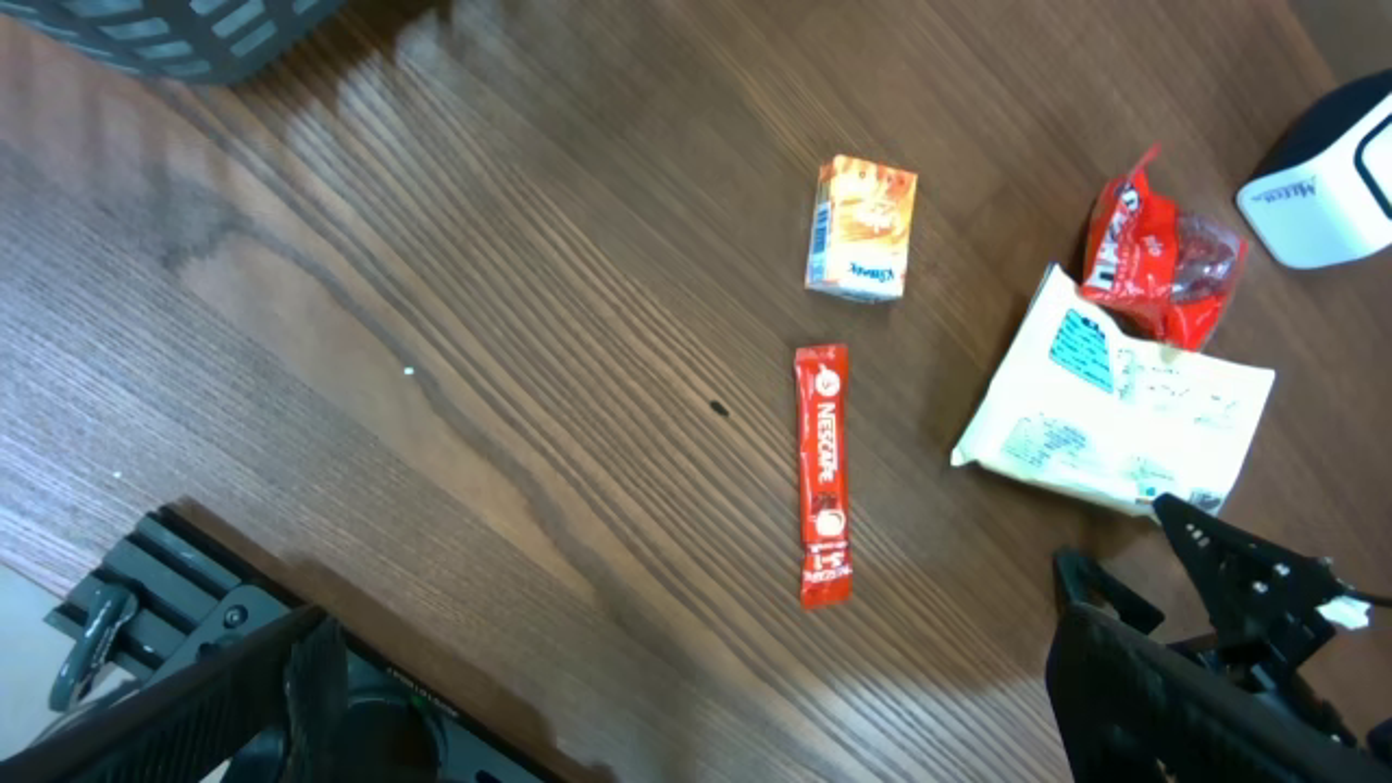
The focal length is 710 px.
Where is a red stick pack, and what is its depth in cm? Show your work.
Pixel: (823, 362)
Edges: (821, 347), (826, 603)
Size in pixels = √((826 - 821)² + (603 - 347)²) = 256 px
Physical size ≈ 15.6 cm
Depth = focal length · physical size / size in pixels = 710 · 15.6 / 256 = 43.3 cm
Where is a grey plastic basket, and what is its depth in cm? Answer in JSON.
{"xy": [205, 42], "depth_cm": 27.0}
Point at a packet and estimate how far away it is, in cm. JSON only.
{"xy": [1166, 257], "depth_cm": 44.4}
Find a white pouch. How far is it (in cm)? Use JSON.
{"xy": [1114, 423], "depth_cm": 44.2}
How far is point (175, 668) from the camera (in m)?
0.311
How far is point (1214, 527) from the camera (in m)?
0.385
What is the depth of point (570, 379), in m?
0.381
